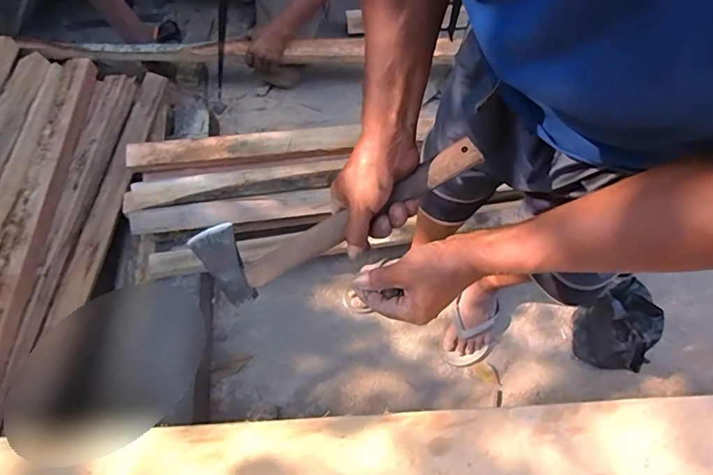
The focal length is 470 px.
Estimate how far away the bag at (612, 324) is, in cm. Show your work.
Edge pixels: (632, 275), (632, 372)
Real size ≈ 22.8 cm
Apparent size = 372 - 275 = 97 px
Distance from the camera = focal length · real size / apparent size = 470 · 22.8 / 97 = 110.5 cm
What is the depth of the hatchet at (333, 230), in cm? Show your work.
Edge pixels: (209, 274), (473, 142)
Real size ≈ 33.1 cm
Apparent size = √((473 - 209)² + (274 - 142)²) = 295 px
Distance from the camera = focal length · real size / apparent size = 470 · 33.1 / 295 = 52.7 cm
